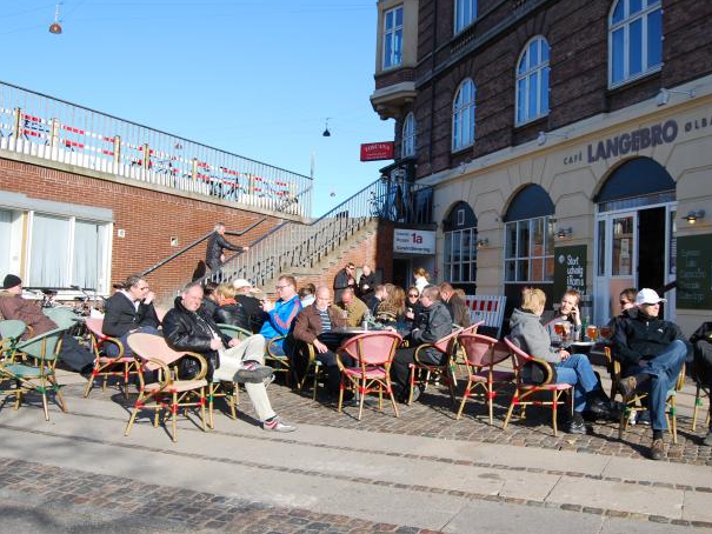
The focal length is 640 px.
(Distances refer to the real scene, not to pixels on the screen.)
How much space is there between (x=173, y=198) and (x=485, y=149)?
8.86 m

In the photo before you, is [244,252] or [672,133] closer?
[672,133]

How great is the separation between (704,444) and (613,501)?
1.96 metres

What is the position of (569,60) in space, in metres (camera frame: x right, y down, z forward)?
(4.65, -4.50, 13.85)

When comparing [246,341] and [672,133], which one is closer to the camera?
[246,341]

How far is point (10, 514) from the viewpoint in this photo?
4120 mm

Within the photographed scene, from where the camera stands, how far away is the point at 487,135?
55.7ft

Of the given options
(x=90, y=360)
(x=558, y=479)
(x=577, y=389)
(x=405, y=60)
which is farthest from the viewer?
(x=405, y=60)

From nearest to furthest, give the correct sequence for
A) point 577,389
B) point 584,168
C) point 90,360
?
point 577,389 < point 90,360 < point 584,168

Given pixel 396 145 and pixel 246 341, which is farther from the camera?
pixel 396 145

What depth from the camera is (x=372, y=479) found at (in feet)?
15.9

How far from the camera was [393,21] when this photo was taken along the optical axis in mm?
22432

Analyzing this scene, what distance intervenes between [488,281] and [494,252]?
781 millimetres

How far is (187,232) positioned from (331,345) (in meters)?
11.9

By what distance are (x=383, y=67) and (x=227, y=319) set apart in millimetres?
16073

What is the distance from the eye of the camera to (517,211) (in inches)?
627

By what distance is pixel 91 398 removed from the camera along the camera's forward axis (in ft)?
26.3

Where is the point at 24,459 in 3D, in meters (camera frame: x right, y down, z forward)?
(-2.69, 1.56, 5.36)

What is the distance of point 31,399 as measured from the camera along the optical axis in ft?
25.6

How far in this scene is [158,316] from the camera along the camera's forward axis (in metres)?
9.27

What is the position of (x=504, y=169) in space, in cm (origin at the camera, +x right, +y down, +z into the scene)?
(378, -247, 1624)

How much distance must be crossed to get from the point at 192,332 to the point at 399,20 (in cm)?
1858

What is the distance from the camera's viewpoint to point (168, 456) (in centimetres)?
544
